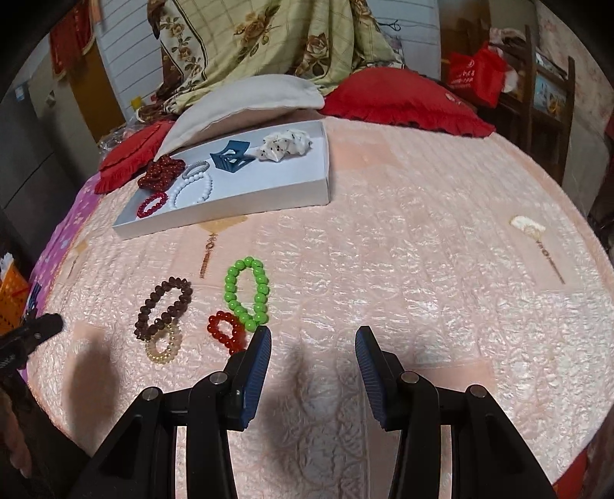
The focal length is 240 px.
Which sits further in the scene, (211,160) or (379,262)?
(211,160)

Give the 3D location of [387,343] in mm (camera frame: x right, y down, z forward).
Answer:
(56, 50, 156)

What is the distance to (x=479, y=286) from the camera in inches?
6.51

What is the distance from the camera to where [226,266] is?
22.2cm

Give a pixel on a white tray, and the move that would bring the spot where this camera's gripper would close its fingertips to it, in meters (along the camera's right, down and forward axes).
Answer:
[238,204], offset (-0.081, -0.114, 0.122)

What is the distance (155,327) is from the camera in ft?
0.586

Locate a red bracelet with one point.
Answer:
[226,331]

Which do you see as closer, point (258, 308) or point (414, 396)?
point (414, 396)

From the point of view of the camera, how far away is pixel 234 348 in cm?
16.9

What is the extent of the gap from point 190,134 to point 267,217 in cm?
38.0

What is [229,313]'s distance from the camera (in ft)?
0.614

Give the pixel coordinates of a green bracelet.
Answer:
(248,294)

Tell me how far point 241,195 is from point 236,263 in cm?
8.1

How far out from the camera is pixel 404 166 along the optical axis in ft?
0.923

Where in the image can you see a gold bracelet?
[164,346]

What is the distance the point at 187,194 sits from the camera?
326mm

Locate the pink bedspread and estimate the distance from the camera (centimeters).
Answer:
(422, 238), 20.6 centimeters

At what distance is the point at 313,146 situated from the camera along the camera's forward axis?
1.138ft

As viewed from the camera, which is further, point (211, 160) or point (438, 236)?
point (211, 160)

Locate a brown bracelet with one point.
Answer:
(163, 307)

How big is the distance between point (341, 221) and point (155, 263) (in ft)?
0.733

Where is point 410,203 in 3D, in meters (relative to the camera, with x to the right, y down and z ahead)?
(0.112, -0.076, 0.236)

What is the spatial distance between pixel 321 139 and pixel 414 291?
0.310 meters
